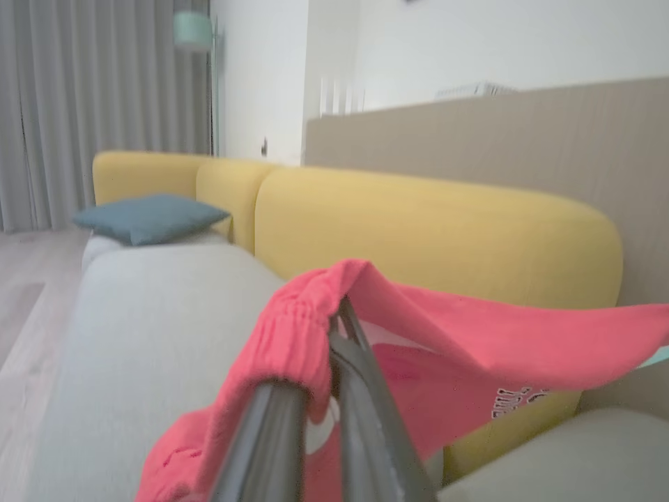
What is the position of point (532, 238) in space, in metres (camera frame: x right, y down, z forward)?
(0.281, -0.018, 0.497)

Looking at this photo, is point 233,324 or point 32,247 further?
point 32,247

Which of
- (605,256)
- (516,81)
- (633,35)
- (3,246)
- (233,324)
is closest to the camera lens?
(605,256)

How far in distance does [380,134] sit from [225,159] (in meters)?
1.163

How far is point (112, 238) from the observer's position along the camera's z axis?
133.8 centimetres

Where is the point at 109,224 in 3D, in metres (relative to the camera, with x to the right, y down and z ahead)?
(-0.872, -0.105, 1.270)

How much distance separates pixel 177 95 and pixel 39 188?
4.547 feet

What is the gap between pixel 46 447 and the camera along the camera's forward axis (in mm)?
397

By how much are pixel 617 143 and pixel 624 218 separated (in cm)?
13.6

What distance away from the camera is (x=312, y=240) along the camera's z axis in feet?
3.194

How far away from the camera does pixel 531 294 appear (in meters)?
0.488

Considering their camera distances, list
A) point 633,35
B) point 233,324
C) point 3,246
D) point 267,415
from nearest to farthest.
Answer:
point 267,415 → point 233,324 → point 633,35 → point 3,246

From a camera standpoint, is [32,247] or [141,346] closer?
[141,346]

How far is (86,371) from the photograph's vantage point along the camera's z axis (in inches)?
20.51

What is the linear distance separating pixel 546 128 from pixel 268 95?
5.317 feet

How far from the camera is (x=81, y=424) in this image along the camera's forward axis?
420 mm

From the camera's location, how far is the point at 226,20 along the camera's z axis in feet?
8.678

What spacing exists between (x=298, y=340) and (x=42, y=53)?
11.764 feet

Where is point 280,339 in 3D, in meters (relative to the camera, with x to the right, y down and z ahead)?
(-0.012, 0.019, 0.072)

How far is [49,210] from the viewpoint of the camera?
2.684m

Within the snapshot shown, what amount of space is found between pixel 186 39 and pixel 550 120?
2681 millimetres

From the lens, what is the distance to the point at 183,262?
1.055m

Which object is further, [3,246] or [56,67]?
[56,67]
